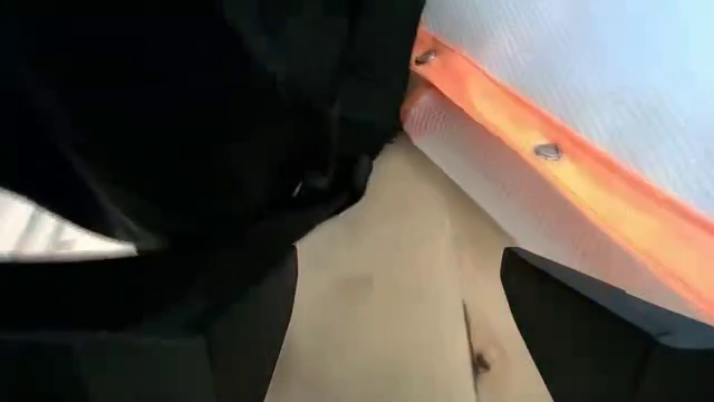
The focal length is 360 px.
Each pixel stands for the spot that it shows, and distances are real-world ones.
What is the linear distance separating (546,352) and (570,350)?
1.1cm

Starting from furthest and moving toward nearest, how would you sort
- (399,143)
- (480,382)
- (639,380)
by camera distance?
1. (399,143)
2. (480,382)
3. (639,380)

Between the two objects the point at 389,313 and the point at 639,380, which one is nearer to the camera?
the point at 639,380

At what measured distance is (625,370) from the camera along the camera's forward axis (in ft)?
0.201

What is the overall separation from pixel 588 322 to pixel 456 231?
0.138 meters

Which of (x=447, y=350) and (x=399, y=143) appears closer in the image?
(x=447, y=350)

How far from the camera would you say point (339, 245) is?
8.99 inches

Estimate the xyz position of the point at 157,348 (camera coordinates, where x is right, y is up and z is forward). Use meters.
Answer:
(-0.029, -0.020, 0.050)

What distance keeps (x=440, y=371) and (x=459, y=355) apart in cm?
1.2

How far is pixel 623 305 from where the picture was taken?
6.9cm

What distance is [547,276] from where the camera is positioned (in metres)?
0.088

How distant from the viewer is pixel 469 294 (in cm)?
18.9

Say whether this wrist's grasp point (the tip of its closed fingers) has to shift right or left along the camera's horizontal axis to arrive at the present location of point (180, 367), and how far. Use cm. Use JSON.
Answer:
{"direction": "left", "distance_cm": 3.7}

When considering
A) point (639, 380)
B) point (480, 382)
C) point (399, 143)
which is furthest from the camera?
point (399, 143)

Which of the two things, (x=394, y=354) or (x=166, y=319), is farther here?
(x=394, y=354)

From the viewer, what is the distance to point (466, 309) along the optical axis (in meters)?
0.185

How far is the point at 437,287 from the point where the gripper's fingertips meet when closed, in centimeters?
9.5

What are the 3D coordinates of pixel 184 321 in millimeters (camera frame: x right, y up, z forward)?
(-31, -20, 63)

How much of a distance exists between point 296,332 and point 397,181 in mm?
112

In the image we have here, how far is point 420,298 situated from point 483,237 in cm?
4.9

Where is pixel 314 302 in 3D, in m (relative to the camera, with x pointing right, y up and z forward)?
(-0.027, -0.058, 0.215)

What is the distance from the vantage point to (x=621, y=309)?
0.069m

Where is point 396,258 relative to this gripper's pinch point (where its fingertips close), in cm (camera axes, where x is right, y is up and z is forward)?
(1.1, -1.3, 10.2)

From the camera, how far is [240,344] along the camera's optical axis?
0.075 metres

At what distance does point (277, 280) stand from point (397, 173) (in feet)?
0.523

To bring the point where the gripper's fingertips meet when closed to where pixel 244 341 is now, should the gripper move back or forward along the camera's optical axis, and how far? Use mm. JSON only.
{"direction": "back", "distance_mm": 33}

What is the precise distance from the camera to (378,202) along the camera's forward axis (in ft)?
0.770
